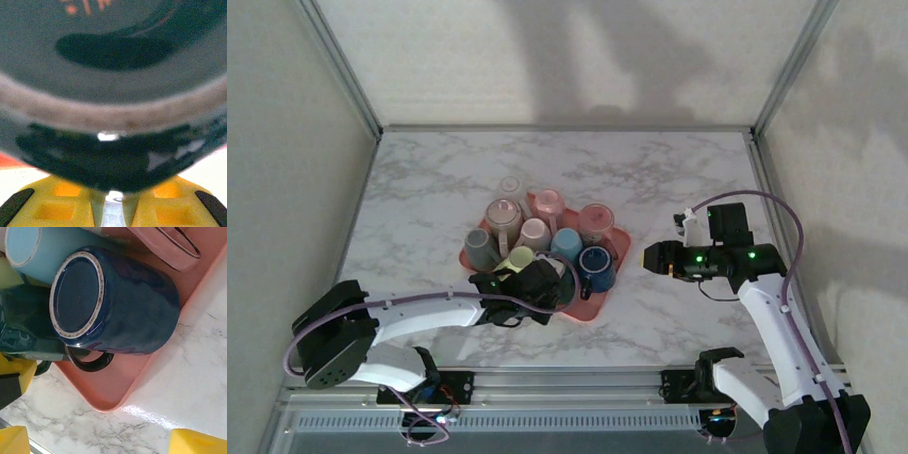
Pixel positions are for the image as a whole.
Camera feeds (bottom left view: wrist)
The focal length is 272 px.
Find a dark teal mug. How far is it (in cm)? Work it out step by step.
Position in the image: (15, 330)
Edges: (9, 288), (27, 358)
Apparent size = √((27 − 9)² + (358 − 288)²) = 72 px
Real size ≈ 6.8 cm
Distance from the camera = focal length × real size / apparent size = 272 × 6.8 / 72 = 25.7 cm
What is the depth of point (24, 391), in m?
0.31
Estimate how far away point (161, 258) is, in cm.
20.6
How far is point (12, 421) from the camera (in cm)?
43.9
